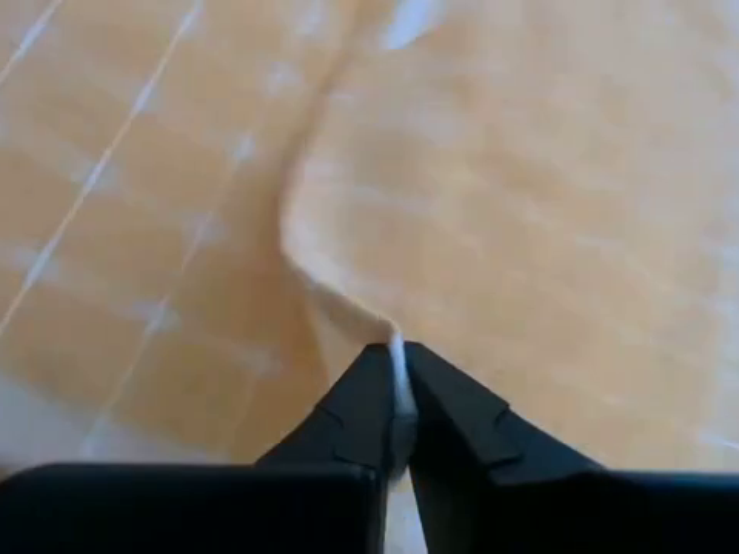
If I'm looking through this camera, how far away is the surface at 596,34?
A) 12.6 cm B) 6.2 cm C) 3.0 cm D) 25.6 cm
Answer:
D) 25.6 cm
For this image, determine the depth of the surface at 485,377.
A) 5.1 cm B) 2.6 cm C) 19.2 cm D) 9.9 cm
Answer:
C) 19.2 cm
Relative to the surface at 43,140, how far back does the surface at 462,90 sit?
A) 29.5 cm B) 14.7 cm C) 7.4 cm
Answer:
C) 7.4 cm
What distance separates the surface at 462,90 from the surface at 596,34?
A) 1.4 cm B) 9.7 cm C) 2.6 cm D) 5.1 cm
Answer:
B) 9.7 cm
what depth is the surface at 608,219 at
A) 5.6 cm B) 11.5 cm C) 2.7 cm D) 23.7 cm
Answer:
D) 23.7 cm
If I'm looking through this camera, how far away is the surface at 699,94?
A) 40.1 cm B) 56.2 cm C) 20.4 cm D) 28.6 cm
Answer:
D) 28.6 cm
